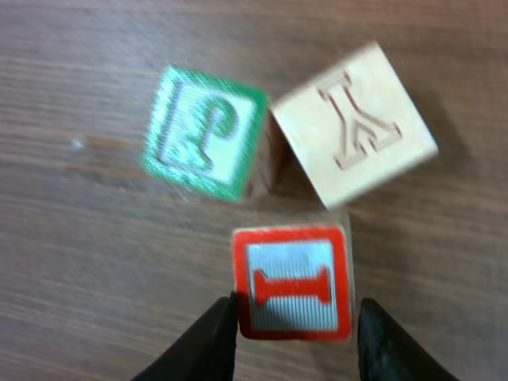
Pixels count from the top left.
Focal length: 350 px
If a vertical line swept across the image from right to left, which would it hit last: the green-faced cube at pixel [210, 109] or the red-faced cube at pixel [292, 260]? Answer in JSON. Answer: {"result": "the green-faced cube"}
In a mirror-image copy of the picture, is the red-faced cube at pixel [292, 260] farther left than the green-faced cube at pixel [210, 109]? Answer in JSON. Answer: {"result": "yes"}
